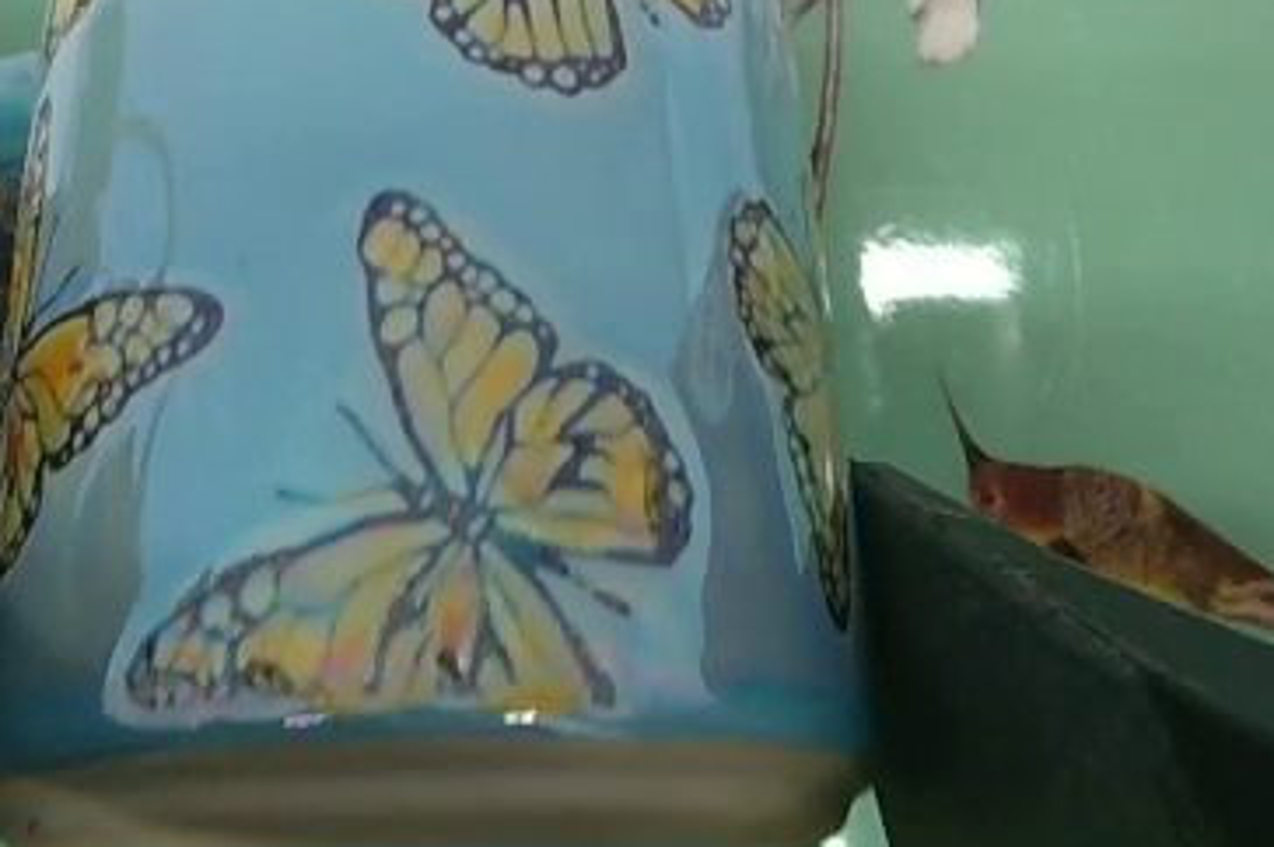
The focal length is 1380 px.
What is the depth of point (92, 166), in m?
0.118
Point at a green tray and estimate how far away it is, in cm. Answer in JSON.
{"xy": [1212, 232], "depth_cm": 20.2}
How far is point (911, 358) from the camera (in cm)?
21.5
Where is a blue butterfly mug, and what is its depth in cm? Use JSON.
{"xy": [421, 547], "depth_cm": 9.7}
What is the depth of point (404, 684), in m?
0.093
